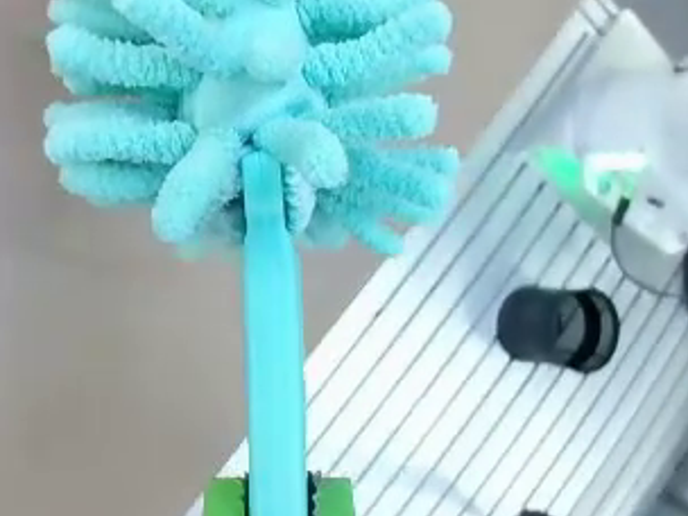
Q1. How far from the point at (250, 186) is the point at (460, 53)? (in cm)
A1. about 54.4 centimeters

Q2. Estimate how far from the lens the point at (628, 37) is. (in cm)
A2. about 89.1 centimeters

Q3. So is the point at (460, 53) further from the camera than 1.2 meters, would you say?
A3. nope

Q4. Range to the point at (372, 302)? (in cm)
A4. about 78.4 centimeters

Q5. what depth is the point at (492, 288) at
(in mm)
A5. about 833 millimeters

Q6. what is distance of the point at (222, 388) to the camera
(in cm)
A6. about 58.2 centimeters

